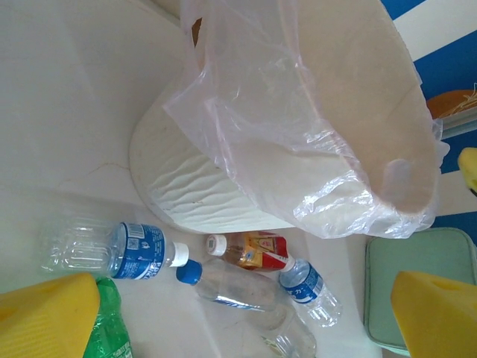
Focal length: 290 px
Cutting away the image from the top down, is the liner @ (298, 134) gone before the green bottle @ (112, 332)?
Yes
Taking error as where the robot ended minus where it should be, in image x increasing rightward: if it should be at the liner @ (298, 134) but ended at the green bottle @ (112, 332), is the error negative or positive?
Negative
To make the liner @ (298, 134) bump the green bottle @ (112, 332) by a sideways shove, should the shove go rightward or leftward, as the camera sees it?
Leftward
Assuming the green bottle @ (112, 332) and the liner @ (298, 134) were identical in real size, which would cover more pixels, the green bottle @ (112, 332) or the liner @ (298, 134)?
The liner
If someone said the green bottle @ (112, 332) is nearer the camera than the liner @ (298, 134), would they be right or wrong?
Wrong
